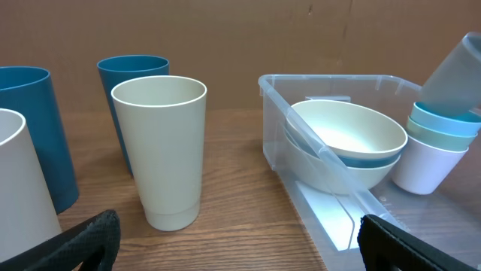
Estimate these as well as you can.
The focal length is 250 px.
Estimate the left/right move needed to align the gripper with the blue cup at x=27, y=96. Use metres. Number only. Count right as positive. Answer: -0.205
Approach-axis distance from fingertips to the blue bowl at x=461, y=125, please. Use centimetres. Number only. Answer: 20.0
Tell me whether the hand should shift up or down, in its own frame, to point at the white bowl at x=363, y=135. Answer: down
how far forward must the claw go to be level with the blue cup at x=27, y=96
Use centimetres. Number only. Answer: 15.4
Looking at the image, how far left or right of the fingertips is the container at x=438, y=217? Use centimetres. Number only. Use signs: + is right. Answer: 27.2
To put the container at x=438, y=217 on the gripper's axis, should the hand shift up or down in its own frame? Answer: down
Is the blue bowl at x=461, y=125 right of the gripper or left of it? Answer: right
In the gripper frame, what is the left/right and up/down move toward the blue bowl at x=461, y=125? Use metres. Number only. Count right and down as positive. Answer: 0.268, 0.045
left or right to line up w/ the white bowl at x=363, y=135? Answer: right
